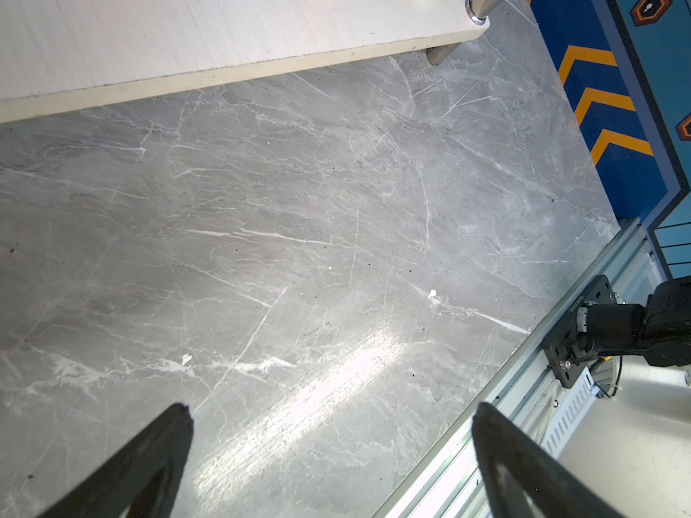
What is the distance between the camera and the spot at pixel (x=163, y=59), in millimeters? The spot at pixel (x=163, y=59) sits about 171 mm away.
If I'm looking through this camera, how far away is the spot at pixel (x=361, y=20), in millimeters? Approximately 248 mm.
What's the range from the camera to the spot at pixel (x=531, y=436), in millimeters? It's roughly 376 mm from the lens.
